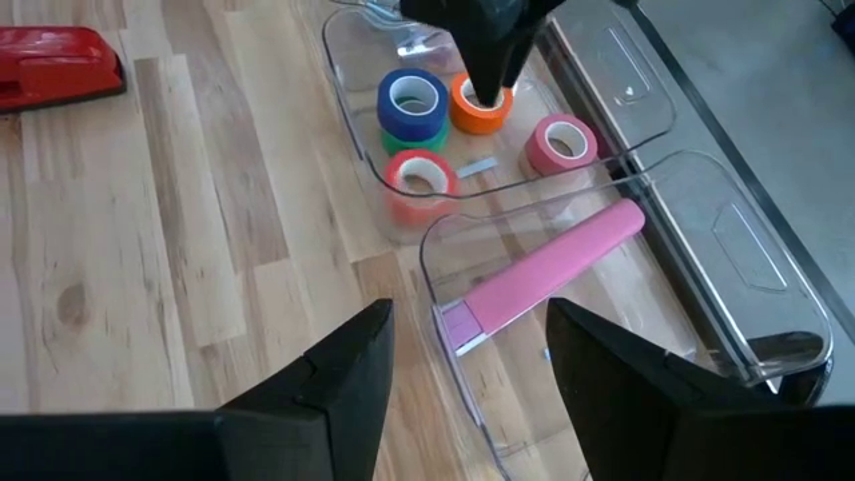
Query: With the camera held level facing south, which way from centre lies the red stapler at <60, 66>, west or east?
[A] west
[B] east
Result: B
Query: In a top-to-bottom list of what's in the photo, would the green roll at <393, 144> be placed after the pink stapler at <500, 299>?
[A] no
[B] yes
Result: A
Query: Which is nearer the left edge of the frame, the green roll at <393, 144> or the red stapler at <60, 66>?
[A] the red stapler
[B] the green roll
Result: A
